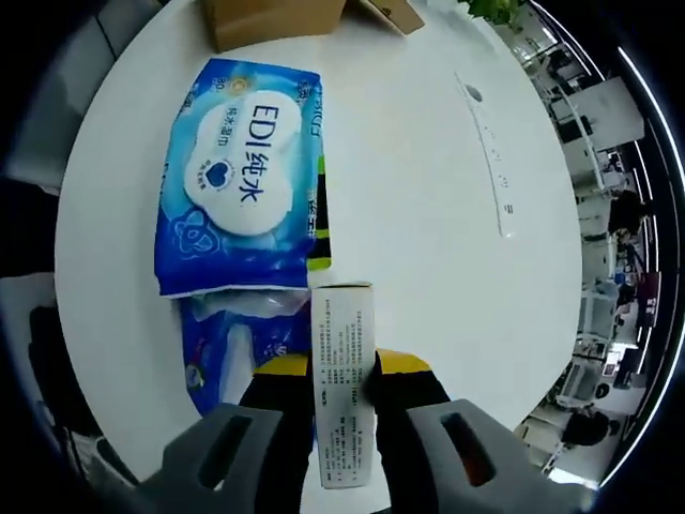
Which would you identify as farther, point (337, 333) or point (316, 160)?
point (316, 160)

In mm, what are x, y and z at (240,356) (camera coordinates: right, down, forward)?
(-56, 56, 105)

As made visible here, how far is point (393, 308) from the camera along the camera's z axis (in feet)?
0.640

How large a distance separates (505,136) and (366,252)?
0.351 meters

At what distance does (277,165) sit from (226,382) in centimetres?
13.4

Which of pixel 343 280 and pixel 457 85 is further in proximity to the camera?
pixel 457 85

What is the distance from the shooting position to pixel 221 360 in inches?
3.97

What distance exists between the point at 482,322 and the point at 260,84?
0.335m

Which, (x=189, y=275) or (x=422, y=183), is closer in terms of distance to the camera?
(x=189, y=275)

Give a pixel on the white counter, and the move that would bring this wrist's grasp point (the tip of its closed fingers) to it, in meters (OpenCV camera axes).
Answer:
(428,193), offset (0.076, -0.117, 0.086)

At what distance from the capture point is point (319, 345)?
0.092 m

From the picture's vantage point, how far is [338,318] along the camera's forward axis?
0.309 ft

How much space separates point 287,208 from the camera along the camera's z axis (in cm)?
13.3

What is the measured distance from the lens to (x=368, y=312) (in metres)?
0.095

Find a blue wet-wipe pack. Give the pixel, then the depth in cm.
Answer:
(244, 193), 12.4 cm

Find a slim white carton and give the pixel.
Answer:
(343, 402)

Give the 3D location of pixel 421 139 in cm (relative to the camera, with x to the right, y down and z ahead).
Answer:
(8.6, -12.6, 21.7)

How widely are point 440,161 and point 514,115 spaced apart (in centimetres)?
34.1

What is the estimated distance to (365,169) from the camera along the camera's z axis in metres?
0.194

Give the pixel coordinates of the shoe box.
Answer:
(274, 17)

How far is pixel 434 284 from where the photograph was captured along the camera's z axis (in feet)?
0.689
